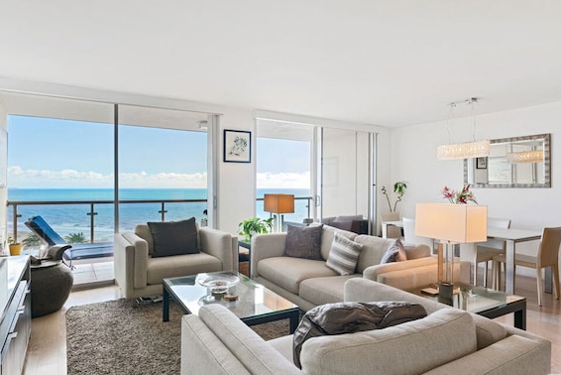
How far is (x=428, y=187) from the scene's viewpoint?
6.31 m

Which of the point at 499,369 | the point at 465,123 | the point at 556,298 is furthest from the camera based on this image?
the point at 465,123

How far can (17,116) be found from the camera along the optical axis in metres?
4.49

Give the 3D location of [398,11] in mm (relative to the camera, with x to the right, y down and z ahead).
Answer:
(766, -1139, 2337)

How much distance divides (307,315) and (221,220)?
12.8 feet

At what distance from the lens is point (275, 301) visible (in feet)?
8.43

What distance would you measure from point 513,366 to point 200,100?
14.3ft

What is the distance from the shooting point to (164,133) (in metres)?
5.11

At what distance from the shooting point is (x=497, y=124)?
5.35 metres

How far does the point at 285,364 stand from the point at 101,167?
4.27 metres

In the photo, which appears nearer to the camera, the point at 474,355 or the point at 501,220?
the point at 474,355

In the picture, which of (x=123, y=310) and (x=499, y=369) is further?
(x=123, y=310)

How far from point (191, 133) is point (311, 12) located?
3240 millimetres

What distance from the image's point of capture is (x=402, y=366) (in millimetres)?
993

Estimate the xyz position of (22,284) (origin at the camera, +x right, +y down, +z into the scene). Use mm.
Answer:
(-1761, 660, 2356)

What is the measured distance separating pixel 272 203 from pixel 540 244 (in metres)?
2.98

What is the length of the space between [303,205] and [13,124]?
438 cm

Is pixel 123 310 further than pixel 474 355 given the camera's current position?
Yes

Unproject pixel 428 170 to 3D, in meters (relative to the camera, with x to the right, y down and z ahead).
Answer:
(2.62, -0.30, 6.32)

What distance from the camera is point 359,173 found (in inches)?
265

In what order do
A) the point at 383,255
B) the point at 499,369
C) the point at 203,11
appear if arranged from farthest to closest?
the point at 383,255
the point at 203,11
the point at 499,369

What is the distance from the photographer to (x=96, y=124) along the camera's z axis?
4.56 m

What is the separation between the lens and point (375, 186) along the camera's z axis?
675 centimetres
